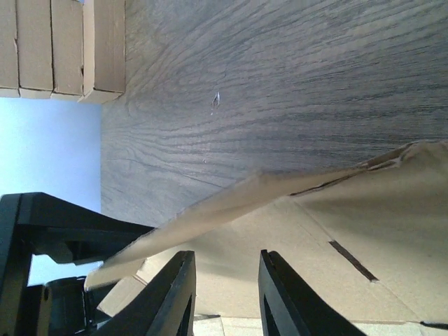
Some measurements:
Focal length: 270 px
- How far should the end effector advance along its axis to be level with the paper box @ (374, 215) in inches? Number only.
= 1.6
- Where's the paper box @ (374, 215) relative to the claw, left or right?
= right
